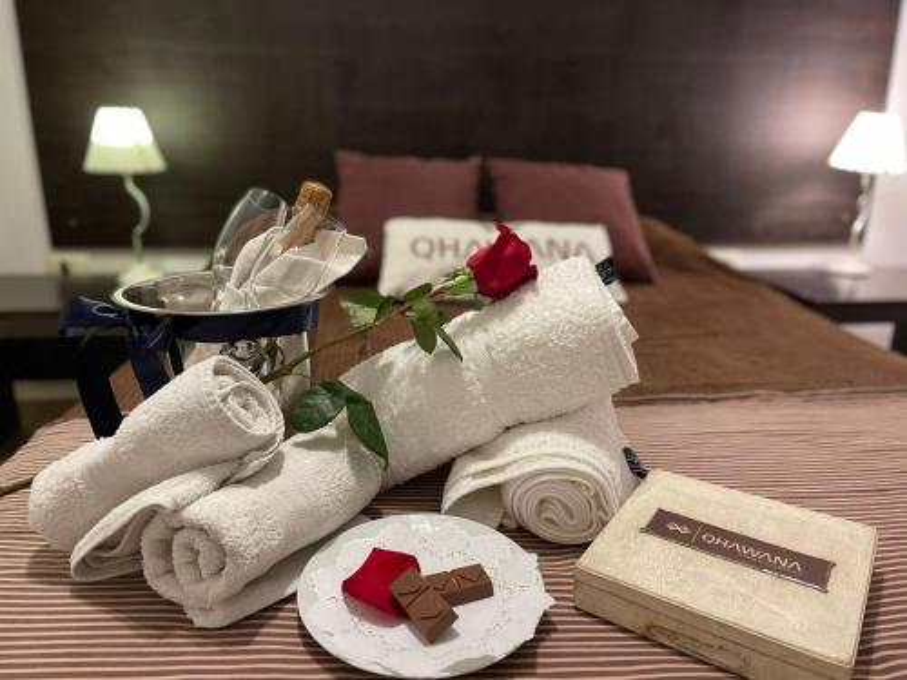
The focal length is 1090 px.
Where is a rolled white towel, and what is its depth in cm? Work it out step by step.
Pixel: (418, 427)
Endpoints: (149, 582), (614, 303)
Apparent size = √((614 − 149)² + (582 − 303)²) = 542 px
True size ≈ 58.7 cm
Distance from the camera = focal length × true size ÷ apparent size = 1090 × 58.7 ÷ 542 = 118.0 cm
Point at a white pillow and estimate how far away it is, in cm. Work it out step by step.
Pixel: (468, 236)
Endpoints: (383, 252), (610, 242)
Apparent size = √((610 − 383)² + (252 − 242)²) = 227 px
True size ≈ 42.0 cm
Distance from the camera = focal length × true size ÷ apparent size = 1090 × 42.0 ÷ 227 = 201.7 cm
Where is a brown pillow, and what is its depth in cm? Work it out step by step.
Pixel: (575, 204)
Endpoints: (488, 162), (648, 247)
Apparent size = √((648 − 488)² + (247 − 162)²) = 181 px
True size ≈ 37.0 cm
Distance from the camera = focal length × true size ÷ apparent size = 1090 × 37.0 ÷ 181 = 222.8 cm
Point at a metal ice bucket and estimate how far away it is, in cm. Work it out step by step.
Pixel: (180, 336)
Endpoints: (62, 334), (316, 316)
Apparent size = √((316 − 62)² + (334 − 316)²) = 255 px
True size ≈ 26.9 cm
Distance from the camera = focal length × true size ÷ apparent size = 1090 × 26.9 ÷ 255 = 115.0 cm
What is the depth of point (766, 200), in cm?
257.0
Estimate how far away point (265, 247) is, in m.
1.196
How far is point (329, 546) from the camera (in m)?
1.108
